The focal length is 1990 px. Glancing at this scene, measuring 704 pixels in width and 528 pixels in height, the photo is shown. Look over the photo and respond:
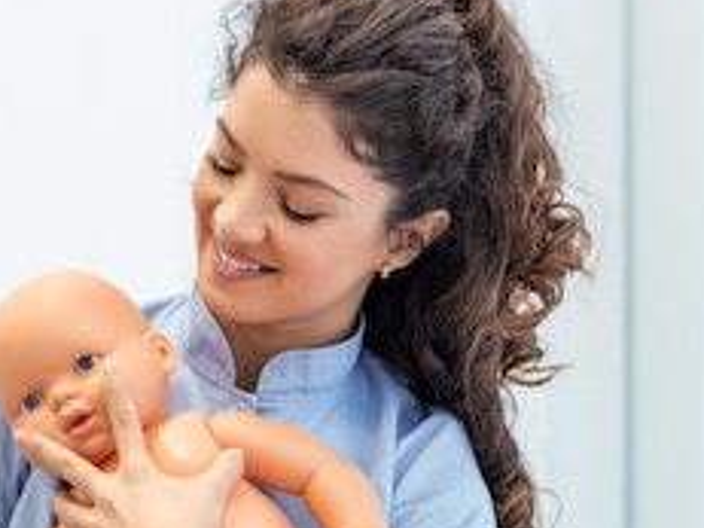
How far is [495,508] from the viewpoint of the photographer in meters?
1.69

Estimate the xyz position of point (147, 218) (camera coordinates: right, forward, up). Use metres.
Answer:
(-0.31, 2.97, 0.07)

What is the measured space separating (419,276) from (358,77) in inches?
9.8

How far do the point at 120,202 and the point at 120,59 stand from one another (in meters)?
0.21

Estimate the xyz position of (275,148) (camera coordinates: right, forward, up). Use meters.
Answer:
(-0.06, 1.49, 0.09)

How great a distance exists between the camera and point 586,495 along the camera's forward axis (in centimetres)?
305

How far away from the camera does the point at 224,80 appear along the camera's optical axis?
1.72 metres

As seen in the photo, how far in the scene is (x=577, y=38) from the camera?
3089mm

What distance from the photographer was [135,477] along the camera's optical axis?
4.67 feet

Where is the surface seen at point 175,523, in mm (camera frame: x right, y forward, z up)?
(-124, 1383, -182)

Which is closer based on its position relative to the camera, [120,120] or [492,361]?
[492,361]

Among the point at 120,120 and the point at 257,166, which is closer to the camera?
the point at 257,166

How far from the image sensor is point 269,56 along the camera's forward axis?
1520 millimetres

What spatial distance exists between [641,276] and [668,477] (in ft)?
1.02

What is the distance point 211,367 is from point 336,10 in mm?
306

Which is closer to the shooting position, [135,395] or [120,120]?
[135,395]

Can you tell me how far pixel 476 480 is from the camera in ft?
5.31

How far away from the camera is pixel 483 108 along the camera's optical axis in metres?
1.61

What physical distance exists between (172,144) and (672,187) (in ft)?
2.41

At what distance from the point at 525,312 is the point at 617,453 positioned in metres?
1.36

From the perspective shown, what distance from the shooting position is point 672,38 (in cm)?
293
